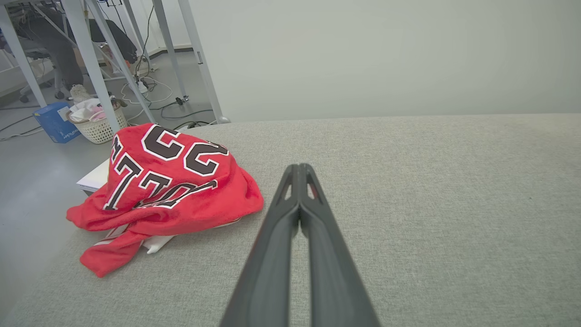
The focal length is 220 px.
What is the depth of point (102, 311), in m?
0.204
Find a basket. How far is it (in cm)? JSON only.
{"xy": [96, 130], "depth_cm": 113.2}
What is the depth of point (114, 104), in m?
1.219
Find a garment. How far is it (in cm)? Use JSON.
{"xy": [178, 190], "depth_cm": 24.8}
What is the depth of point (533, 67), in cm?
53.2
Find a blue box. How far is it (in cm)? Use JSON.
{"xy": [61, 130], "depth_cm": 120.5}
